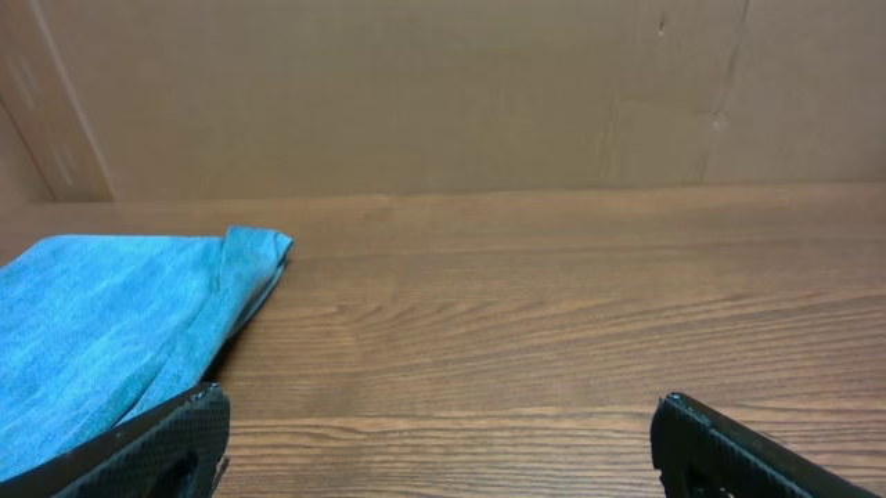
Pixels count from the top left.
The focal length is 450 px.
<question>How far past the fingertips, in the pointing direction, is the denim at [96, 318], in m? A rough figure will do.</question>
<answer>0.22 m</answer>
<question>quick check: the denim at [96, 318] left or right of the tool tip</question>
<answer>left</answer>
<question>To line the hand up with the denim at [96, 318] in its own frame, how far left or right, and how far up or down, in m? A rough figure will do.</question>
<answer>left 0.27 m, down 0.13 m</answer>
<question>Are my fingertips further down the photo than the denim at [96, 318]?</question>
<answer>yes</answer>
